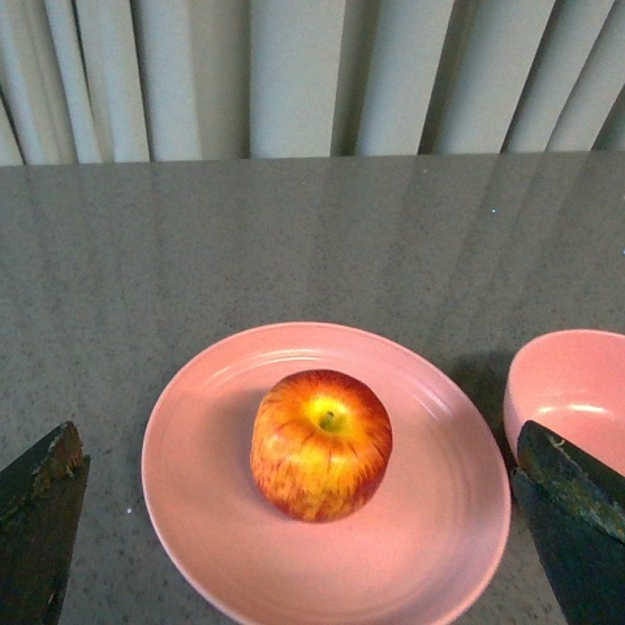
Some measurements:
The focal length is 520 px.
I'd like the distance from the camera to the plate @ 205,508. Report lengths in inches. About 10.9in from the camera.
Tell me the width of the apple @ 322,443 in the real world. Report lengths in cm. Something like 6.6cm.
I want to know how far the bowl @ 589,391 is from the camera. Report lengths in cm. Somewhere near 32.8cm.
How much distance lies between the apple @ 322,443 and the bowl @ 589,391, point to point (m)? About 0.208m.
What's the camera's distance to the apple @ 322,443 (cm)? Maybe 23.4cm.
